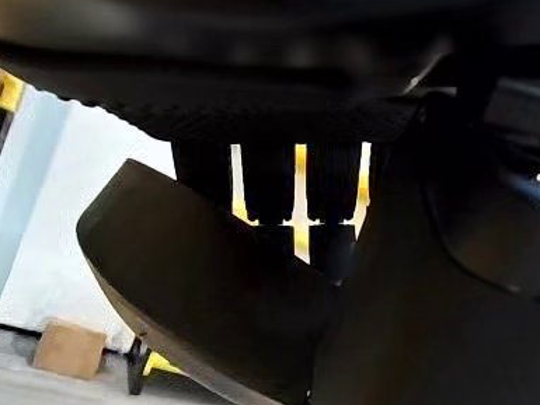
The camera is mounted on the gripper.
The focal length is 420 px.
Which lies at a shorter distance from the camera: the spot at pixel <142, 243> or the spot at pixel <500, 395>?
the spot at pixel <500, 395>
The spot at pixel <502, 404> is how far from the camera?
0.059 m
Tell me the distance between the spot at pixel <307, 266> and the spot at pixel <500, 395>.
0.045 m
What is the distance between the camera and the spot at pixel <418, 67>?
0.055 m
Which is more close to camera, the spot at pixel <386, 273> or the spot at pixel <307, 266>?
the spot at pixel <386, 273>
